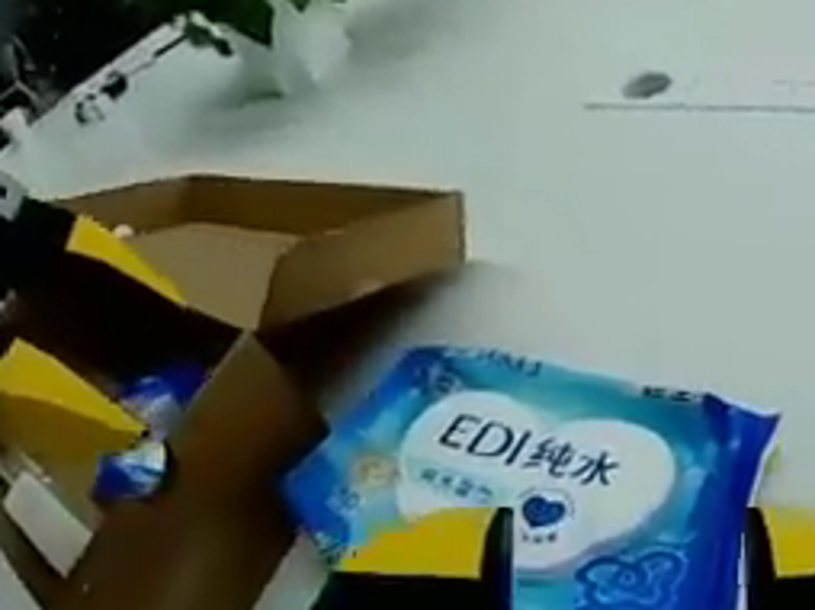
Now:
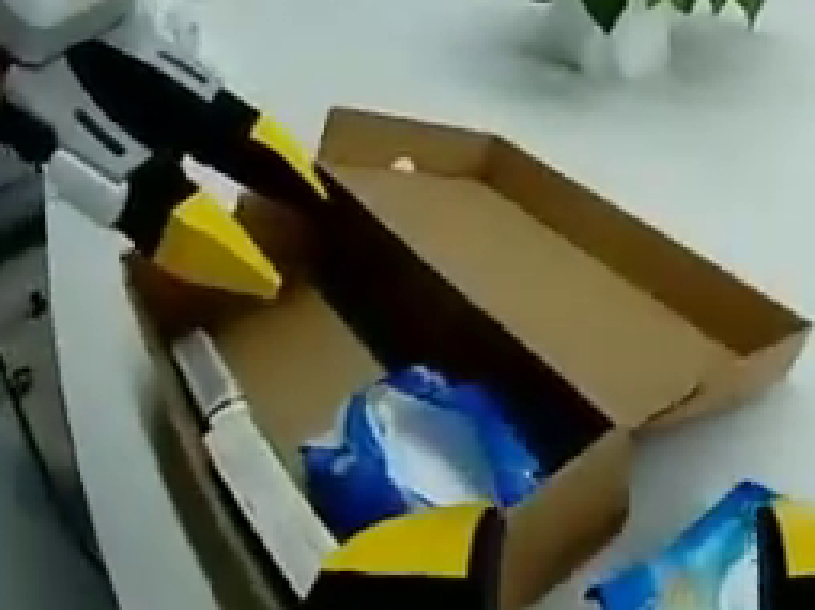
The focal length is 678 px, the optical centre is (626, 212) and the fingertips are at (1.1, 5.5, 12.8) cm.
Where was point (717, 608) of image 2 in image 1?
[397, 468]
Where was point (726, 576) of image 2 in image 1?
[404, 440]
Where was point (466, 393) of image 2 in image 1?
[177, 377]
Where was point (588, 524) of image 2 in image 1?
[279, 439]
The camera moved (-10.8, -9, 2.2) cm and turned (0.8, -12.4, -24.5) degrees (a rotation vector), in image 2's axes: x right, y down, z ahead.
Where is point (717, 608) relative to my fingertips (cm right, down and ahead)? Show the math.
Match in image 1: (397, 468)
Lens distortion: too large to triangulate
Estimated depth ≈ 23.5 cm
Right of the camera ≈ 3.6 cm
Down from the camera ≈ 15.8 cm
From the fingertips = (right, down, depth) − fingertips = (3.6, 15.8, 23.5) − (1.1, 5.5, 12.8) = (2.5, 10.3, 10.7) cm
If I closed now, would that point be between the fingertips? no
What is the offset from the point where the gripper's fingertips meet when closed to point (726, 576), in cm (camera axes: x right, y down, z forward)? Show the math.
Match in image 1: (404, 440)
Lens distortion: too large to triangulate
Estimated depth ≈ 24.9 cm
Right of the camera ≈ 4.2 cm
Down from the camera ≈ 15.0 cm
From the fingertips = (right, down, depth) − fingertips = (4.2, 15.0, 24.9) − (1.1, 5.5, 12.8) = (3.1, 9.5, 12.1) cm
If I closed now, would that point be between the fingertips? no
